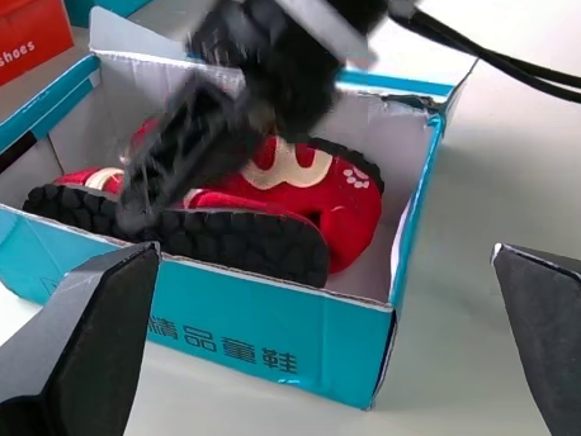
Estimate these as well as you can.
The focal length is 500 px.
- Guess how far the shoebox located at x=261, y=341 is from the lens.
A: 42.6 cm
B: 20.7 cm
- B: 20.7 cm
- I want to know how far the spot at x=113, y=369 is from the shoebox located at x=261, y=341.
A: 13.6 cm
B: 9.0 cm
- A: 13.6 cm
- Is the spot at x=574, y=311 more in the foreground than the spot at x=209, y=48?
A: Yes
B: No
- A: Yes
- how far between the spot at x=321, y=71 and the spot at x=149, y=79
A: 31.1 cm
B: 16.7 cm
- B: 16.7 cm
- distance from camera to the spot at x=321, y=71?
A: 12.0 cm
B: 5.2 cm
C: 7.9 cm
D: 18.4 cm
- D: 18.4 cm
